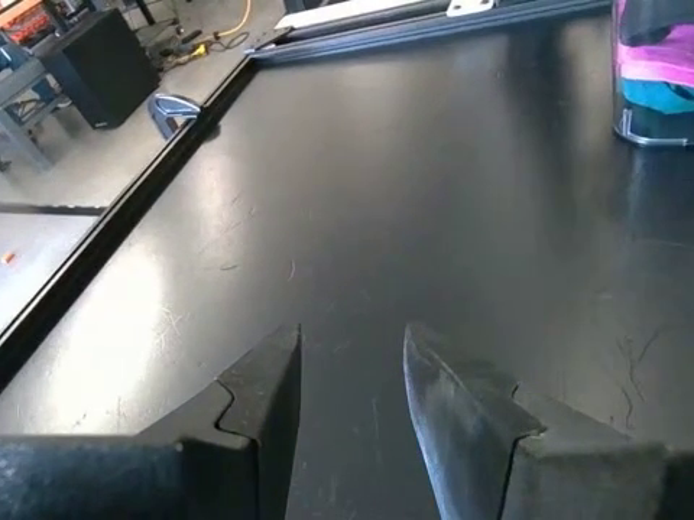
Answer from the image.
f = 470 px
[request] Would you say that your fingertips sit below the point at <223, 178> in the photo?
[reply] yes
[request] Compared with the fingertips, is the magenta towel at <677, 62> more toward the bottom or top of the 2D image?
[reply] top
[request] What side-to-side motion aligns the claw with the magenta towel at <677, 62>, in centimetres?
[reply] right by 20.8 centimetres
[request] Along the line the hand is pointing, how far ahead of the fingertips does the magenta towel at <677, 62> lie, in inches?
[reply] about 8.3 inches
